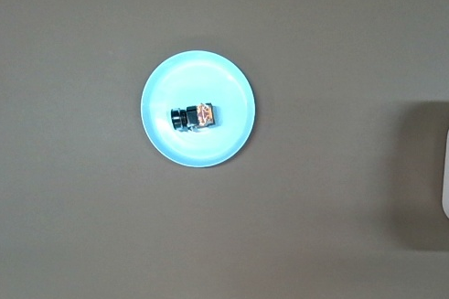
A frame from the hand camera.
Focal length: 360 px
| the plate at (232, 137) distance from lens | 59.1 centimeters. |
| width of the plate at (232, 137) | 18.6 centimeters. |
